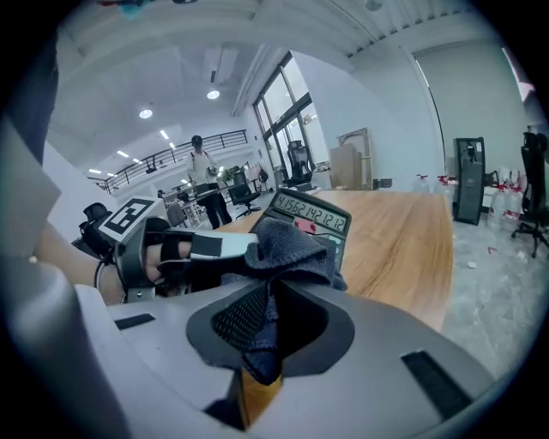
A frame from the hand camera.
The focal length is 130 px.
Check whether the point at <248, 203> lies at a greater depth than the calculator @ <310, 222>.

yes

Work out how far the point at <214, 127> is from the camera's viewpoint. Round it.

The camera is 491 centimeters from the point at <214, 127>.

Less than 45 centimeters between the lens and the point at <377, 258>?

yes

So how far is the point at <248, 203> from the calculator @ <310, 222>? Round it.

Just about 254 centimeters.

